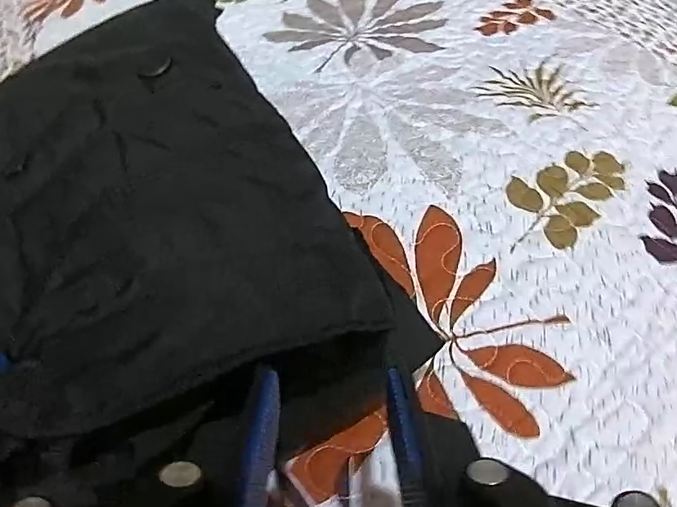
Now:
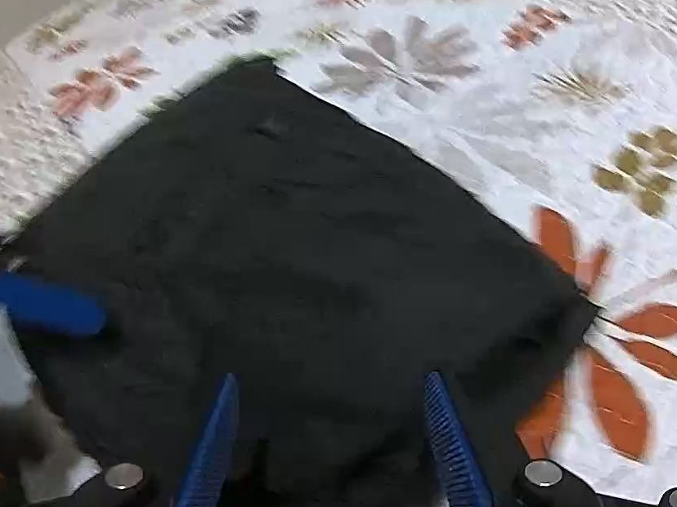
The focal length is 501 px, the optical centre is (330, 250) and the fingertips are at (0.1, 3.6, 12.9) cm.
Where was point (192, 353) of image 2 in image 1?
[19, 285]
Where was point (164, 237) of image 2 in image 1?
[33, 169]
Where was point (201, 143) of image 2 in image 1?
[100, 77]
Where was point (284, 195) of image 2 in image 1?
[129, 149]
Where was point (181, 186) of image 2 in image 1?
[63, 119]
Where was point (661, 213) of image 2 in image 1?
[570, 248]
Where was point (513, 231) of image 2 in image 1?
[372, 231]
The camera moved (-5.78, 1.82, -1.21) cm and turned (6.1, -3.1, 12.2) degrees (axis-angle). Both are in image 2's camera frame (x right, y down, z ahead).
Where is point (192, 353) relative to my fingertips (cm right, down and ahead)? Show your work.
Same point in image 1: (19, 285)
Lens distortion: too large to triangulate
Estimated depth ≈ 19.9 cm
Right of the camera ≈ -5.7 cm
Down from the camera ≈ 4.3 cm
Offset = (right, down, depth) - fingertips = (-5.7, 4.3, 19.9) - (0.1, 3.6, 12.9) = (-5.8, 0.7, 7.0) cm
Between the fingers? no
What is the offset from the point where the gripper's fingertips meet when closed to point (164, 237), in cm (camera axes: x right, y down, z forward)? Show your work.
Same point in image 1: (33, 169)
Lens distortion: too large to triangulate
Estimated depth ≈ 23.9 cm
Right of the camera ≈ -8.2 cm
Down from the camera ≈ -0.6 cm
Offset = (right, down, depth) - fingertips = (-8.2, -0.6, 23.9) - (0.1, 3.6, 12.9) = (-8.3, -4.2, 11.0) cm
Between the fingers? no
